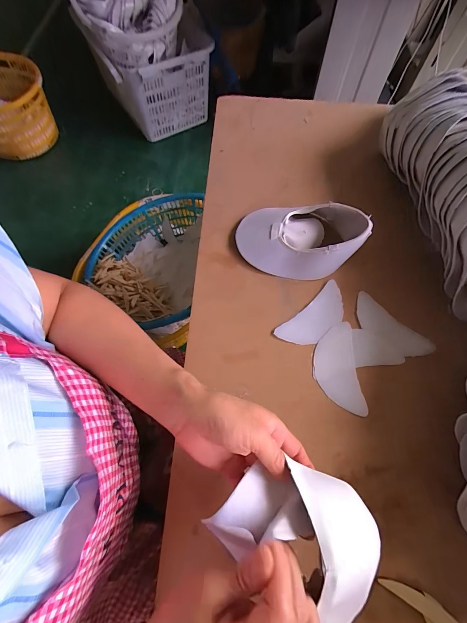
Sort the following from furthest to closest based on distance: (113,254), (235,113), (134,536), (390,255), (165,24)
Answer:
(165,24), (113,254), (235,113), (390,255), (134,536)

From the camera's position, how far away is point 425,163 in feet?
1.275

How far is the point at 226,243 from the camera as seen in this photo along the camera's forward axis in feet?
1.374

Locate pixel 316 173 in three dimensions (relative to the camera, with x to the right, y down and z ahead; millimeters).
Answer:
(146, -243, 513)

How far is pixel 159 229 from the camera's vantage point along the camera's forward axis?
3.909 ft

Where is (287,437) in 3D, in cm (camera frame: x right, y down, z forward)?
(4.9, 11.4, 26.4)

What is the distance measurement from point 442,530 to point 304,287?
0.294 m

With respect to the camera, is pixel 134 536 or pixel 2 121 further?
pixel 2 121

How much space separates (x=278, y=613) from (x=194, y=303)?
29.2 cm

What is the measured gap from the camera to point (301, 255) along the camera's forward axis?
38.1 cm

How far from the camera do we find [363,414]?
1.082ft

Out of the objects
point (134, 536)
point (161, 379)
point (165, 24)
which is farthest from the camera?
point (165, 24)

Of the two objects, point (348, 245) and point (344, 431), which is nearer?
point (344, 431)

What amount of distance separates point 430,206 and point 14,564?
513 mm

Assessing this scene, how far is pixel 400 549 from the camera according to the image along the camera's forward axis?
0.283 meters

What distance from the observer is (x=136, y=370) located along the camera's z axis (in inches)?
10.39

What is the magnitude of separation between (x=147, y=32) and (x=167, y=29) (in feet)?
0.415

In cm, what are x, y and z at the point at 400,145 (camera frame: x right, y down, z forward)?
(25.1, -24.9, 43.7)

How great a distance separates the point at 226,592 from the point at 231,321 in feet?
0.811

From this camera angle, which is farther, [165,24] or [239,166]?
[165,24]

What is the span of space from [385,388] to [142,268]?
942 millimetres

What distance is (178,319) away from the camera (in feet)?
2.550

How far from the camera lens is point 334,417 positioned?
328 millimetres
